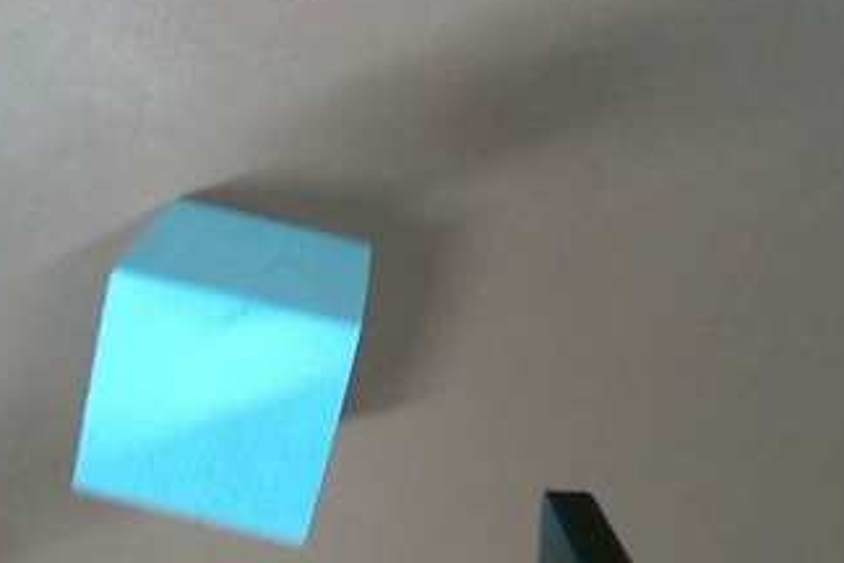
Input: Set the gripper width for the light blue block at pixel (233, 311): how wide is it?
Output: ~59 mm.
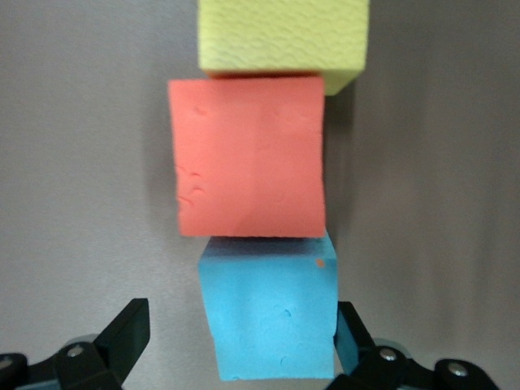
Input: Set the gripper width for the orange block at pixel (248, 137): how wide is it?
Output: ~57 mm.
